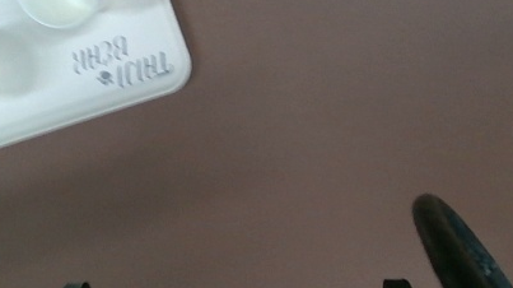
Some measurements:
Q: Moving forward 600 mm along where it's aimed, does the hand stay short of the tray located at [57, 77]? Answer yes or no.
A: no
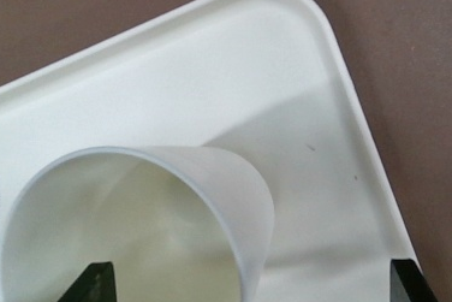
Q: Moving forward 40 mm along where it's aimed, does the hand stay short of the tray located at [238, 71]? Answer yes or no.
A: yes
